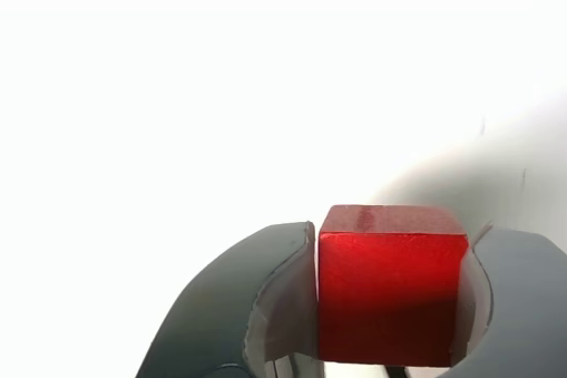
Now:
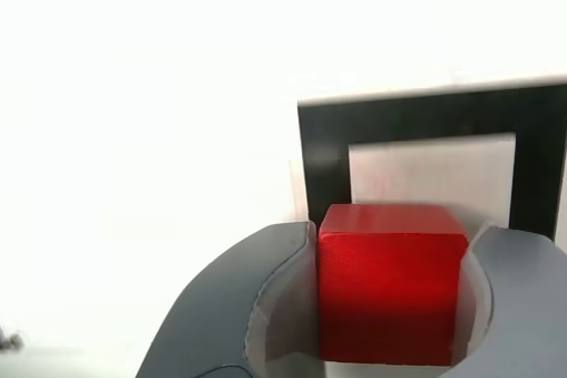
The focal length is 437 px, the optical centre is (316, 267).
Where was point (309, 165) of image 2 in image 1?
[389, 371]
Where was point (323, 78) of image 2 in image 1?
hidden
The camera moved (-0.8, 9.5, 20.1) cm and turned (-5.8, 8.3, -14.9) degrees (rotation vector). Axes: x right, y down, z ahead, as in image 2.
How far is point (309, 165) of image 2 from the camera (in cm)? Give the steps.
In image 1: (389, 371)
Lens distortion: small
Without the rotation = (389, 371) rotated by (5.8, -8.3, 14.9) degrees = (302, 332)
Parallax in y = 332 - 165 = 167 px
Pixels from centre = 332 - 267 = 65 px
Depth = (focal length * move down - pixels from centre * move ahead) / parallax = (437 * 9.5 - 65 * 20.1) / 167 = (4151.5 - 1306.5) / 167 = 2845 / 167 = 17.0 cm
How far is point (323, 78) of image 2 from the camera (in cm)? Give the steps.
In image 1: hidden, so can't triangulate
Depth by eye ≈ 15.7 cm
